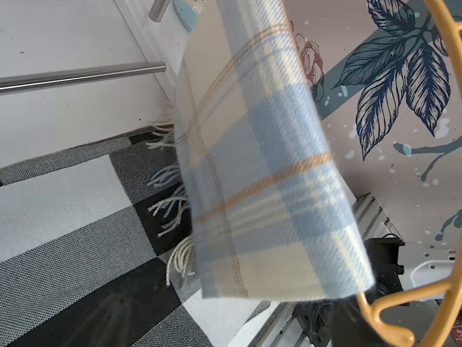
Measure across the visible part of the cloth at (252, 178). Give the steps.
Actual span ~ 25.0 cm
Endpoints: (199, 18), (293, 299)
Span in pixels = sqrt((293 - 199)**2 + (299 - 18)**2) = 296 px
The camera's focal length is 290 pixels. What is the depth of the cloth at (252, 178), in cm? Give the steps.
Distance from the camera = focal length * actual span / span in pixels = 290 * 25.0 / 296 = 24.5 cm
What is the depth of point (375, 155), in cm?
73.4
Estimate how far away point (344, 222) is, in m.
0.195
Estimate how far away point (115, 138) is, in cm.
43.1
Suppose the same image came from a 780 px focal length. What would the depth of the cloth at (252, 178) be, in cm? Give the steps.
Distance from the camera = focal length * actual span / span in pixels = 780 * 25.0 / 296 = 65.9 cm
